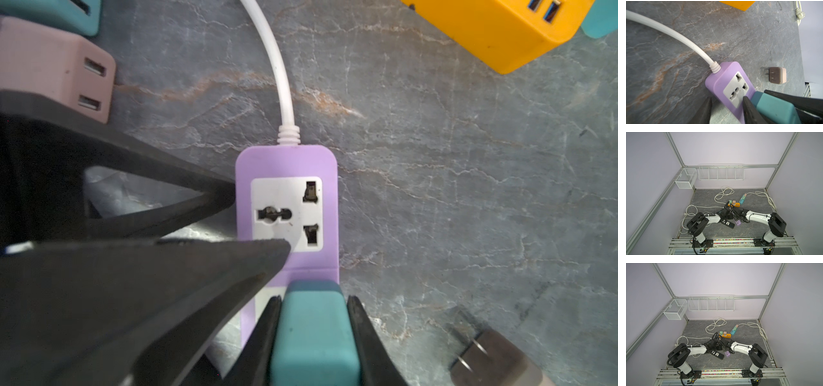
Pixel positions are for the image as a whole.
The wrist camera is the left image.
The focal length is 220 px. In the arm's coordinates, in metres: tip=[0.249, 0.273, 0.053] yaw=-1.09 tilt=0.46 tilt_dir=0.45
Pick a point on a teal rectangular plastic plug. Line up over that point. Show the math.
Teal rectangular plastic plug: pixel (314, 337)
Where the gripper would land: (309, 309)
Gap right in the image ≈ 0.001 m
Gap up in the image ≈ 0.007 m (as if seen from straight overhead; perspective puts the point's pixel below the landing spot)
Image right, in the arm's axes = (cos(yaw), sin(yaw)) = (cos(-1.09), sin(-1.09)) = (0.462, -0.887)
Image up, in the arm's axes = (-sin(yaw), cos(yaw)) = (0.887, 0.462)
Move = gap right × image right + gap up × image up = 0.001 × (0.462, -0.887) + 0.007 × (0.887, 0.462) = (0.007, 0.002) m
Target = tip + move = (0.249, 0.273) + (0.007, 0.002) = (0.256, 0.275) m
Distance to move = √(0.007² + 0.002²) = 0.007 m
Lined up already (within 0.02 m)? 0.007 < 0.02, so yes
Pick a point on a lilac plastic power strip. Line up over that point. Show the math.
Lilac plastic power strip: pixel (287, 160)
Where the gripper would land: (309, 309)
Gap right in the image ≈ -0.010 m
Gap up in the image ≈ 0.061 m
Image right, in the arm's axes = (cos(yaw), sin(yaw)) = (cos(-1.09), sin(-1.09)) = (0.462, -0.887)
Image up, in the arm's axes = (-sin(yaw), cos(yaw)) = (0.887, 0.462)
Move = gap right × image right + gap up × image up = -0.010 × (0.462, -0.887) + 0.061 × (0.887, 0.462) = (0.049, 0.037) m
Target = tip + move = (0.249, 0.273) + (0.049, 0.037) = (0.298, 0.310) m
Distance to move = √(0.049² + 0.037²) = 0.061 m
Lined up already (within 0.02 m)? 0.061 ≥ 0.02, so no
